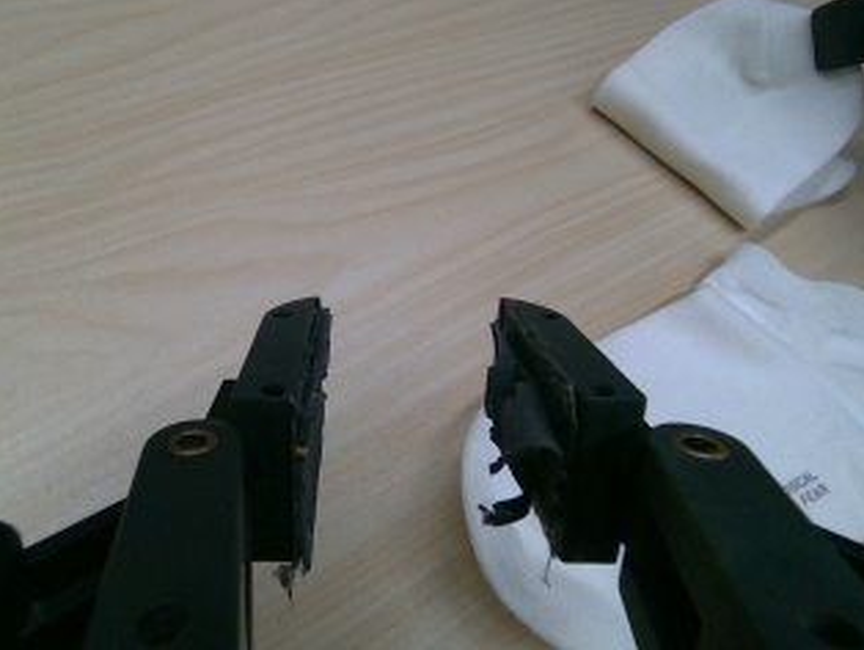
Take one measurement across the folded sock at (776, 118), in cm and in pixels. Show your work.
Physical size ≈ 9.6 cm
Opposite edges: (667, 31), (848, 175)
Size in pixels = sqrt((848 - 667)^2 + (175 - 31)^2) = 231 px
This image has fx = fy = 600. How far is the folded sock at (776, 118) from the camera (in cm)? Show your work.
Depth = focal length * physical size / size in pixels = 600 * 9.6 / 231 = 24.9 cm
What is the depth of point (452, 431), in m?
0.156
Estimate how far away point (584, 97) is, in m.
0.258
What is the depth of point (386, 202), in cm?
19.9
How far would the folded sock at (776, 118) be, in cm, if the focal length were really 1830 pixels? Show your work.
Depth = focal length * physical size / size in pixels = 1830 * 9.6 / 231 = 76.1 cm
